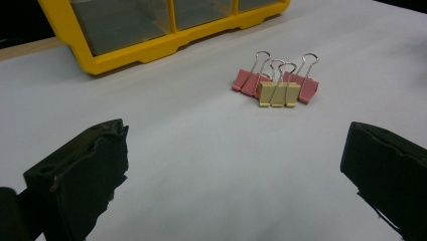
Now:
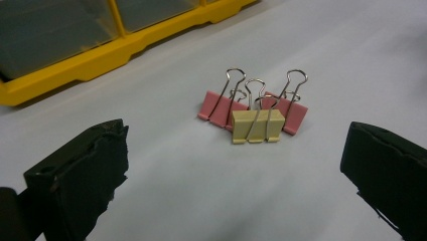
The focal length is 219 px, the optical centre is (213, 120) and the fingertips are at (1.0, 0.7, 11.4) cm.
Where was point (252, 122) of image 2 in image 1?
[275, 87]
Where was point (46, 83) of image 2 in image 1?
[118, 61]
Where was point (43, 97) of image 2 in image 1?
[115, 72]
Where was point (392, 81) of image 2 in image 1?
[392, 75]
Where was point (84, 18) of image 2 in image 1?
[143, 20]
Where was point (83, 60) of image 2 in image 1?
[144, 46]
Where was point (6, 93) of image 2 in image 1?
[93, 64]
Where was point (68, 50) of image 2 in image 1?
[133, 40]
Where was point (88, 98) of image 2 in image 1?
[146, 74]
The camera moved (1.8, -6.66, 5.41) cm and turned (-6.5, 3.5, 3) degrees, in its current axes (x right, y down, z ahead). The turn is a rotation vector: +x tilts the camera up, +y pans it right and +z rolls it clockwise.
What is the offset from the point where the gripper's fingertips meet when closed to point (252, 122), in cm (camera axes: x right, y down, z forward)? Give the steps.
In image 1: (275, 87)
Lens distortion: small
With the camera's turn undone = (275, 87) rotated by (6.5, -3.5, -3) degrees = (260, 59)
Disparity in y = 59 - 122 = -63 px
Pixels from centre = 59 - 120 = -61 px
Depth = (focal length * move down - pixels from centre * move ahead) / disparity = (219 * (-6.66) - (-61) * 5.41) / (-63) = (-1458.54 - (-330.01)) / (-63) = -1128.53 / (-63) = 17.9 cm
Right of the camera = (x - centre x) * depth / focal length = (252 - 213) * 17.9 / 219 = 3.2 cm
Down from the camera = (y - centre y) * depth / focal length = (122 - 120) * 17.9 / 219 = 0.2 cm
From the fingertips = (right, down, depth) - fingertips = (3.2, 0.2, 17.9) - (1.0, 0.7, 11.4) = (2.2, -0.5, 6.5) cm
Between the fingers? no
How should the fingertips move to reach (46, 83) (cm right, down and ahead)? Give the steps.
In image 1: (118, 61)
Lens distortion: small
With the camera's turn undone = (118, 61) rotated by (6.5, -3.5, -3) degrees = (94, 37)
Disparity in x = 94 - 46 = 48 px
Pixels from centre = 94 - 213 = -119 px
Depth = (focal length * move right - pixels from centre * move ahead) / disparity = (219 * 1.8 - (-119) * 5.41) / 48 = (394.2 - (-643.79)) / 48 = 1037.99 / 48 = 21.6 cm
Right of the camera ~ -16.6 cm
Down from the camera ~ -3.7 cm
From the fingertips = (right, down, depth) - fingertips = (-16.6, -3.7, 21.6) - (1.0, 0.7, 11.4) = (-17.6, -4.4, 10.2) cm
Between the fingers? no
